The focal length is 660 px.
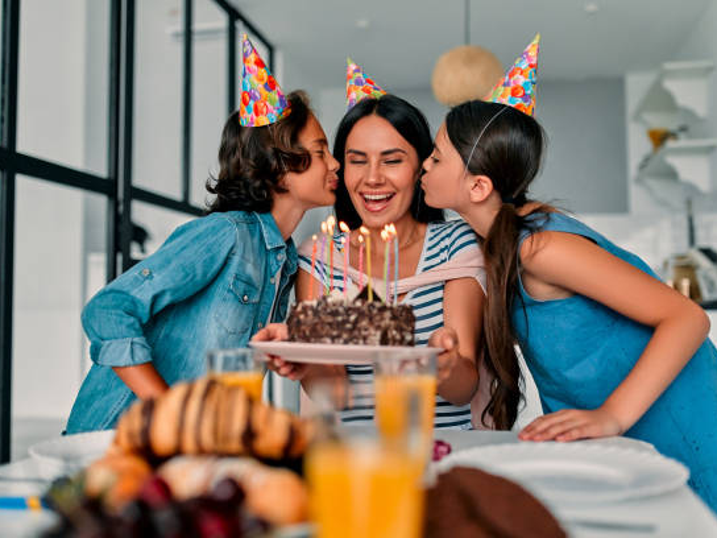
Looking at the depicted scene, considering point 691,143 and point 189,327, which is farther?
point 691,143

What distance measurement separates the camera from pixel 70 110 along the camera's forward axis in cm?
237

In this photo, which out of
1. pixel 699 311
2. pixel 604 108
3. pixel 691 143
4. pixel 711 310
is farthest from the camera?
pixel 604 108

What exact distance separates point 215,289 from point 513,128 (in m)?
0.76

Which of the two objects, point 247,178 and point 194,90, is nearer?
point 247,178

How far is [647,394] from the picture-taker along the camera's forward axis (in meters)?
1.08

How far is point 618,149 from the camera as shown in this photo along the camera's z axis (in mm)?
5187

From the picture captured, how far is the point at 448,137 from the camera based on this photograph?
155 centimetres

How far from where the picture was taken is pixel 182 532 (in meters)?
0.40

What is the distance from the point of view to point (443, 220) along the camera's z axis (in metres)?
1.87

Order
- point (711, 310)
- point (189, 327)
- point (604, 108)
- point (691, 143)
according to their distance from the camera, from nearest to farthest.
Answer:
1. point (189, 327)
2. point (711, 310)
3. point (691, 143)
4. point (604, 108)

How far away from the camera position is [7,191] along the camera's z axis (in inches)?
75.1

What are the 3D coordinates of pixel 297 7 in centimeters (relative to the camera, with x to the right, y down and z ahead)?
(-38, -161, 406)

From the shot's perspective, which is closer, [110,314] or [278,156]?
[110,314]

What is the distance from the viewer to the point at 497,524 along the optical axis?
0.47m

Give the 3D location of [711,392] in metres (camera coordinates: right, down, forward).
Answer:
(0.67, 0.23, 1.24)

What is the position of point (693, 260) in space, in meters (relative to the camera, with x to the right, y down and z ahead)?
(1.69, -0.04, 3.30)

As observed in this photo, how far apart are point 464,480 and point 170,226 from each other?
9.64ft

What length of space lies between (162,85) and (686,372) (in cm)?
276

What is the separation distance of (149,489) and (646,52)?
5.01m

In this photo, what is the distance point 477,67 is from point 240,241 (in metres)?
2.10

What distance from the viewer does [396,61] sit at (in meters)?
4.93

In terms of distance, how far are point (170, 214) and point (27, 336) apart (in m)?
1.33
